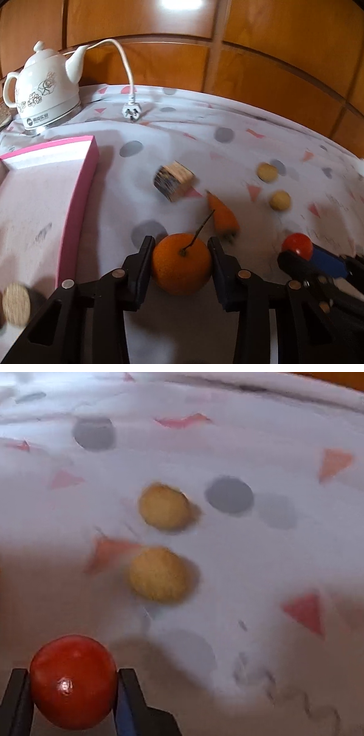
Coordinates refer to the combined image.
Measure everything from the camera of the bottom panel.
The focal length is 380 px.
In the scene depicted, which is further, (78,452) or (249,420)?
(249,420)

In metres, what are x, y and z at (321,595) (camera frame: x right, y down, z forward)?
(0.074, 0.020, 0.185)

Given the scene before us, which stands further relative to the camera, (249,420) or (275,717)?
(249,420)

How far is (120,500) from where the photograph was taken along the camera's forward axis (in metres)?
0.220

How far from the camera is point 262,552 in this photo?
202 millimetres

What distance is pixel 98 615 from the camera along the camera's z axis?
0.162 meters

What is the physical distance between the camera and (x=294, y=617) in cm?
17.4

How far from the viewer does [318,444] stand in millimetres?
232

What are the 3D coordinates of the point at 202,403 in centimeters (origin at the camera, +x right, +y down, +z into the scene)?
(2.4, -13.0, 31.2)

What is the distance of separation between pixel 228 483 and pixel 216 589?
0.278ft

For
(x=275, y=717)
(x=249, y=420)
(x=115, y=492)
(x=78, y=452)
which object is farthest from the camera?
(x=249, y=420)

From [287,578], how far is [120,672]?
0.110 meters

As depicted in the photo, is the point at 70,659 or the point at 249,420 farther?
the point at 249,420

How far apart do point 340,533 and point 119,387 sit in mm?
234

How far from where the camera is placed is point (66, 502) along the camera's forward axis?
0.215 m

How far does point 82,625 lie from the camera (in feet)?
0.517

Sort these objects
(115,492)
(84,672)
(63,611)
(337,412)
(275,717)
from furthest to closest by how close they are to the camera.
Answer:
(337,412)
(115,492)
(63,611)
(275,717)
(84,672)

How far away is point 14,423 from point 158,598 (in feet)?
0.646

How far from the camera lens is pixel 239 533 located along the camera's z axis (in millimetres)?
210

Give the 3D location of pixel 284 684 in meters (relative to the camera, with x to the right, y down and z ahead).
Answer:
(0.046, 0.053, 0.149)

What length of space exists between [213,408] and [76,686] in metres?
0.271

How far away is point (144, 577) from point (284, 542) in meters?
0.090

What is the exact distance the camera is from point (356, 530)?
0.724 feet
